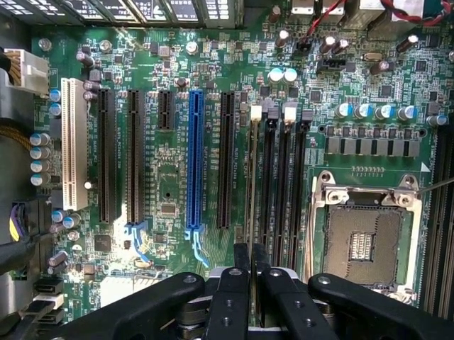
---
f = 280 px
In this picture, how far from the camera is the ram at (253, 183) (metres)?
0.184
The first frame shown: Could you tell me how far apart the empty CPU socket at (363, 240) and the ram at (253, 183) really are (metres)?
0.085
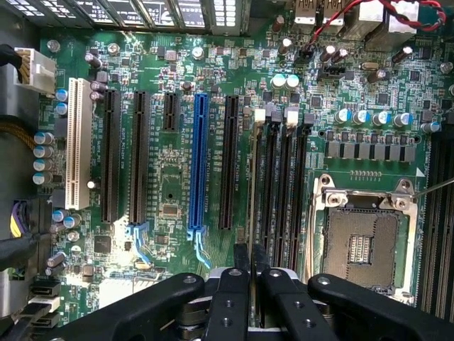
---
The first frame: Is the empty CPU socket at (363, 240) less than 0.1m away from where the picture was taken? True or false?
False
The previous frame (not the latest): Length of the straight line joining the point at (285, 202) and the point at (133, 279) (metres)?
0.118
